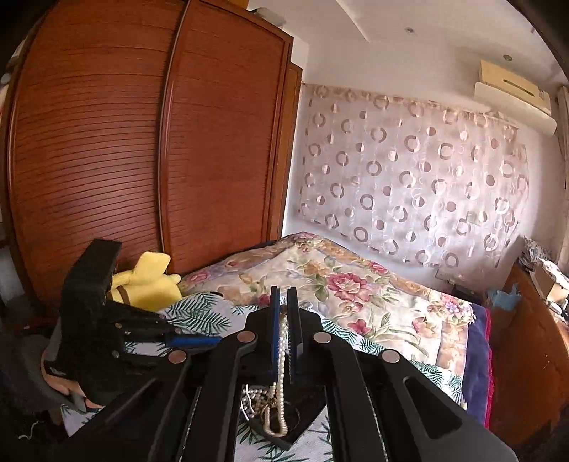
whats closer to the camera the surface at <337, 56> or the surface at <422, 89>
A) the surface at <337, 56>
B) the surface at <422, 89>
B
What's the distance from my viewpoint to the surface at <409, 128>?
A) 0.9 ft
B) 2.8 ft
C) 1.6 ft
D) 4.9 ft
D
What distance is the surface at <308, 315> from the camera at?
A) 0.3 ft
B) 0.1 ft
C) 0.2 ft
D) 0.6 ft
A
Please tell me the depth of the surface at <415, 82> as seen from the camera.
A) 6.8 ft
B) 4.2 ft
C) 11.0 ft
B
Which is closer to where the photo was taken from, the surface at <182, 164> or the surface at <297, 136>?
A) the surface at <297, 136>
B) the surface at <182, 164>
B
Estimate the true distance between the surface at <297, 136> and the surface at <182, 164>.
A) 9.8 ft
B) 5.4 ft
B
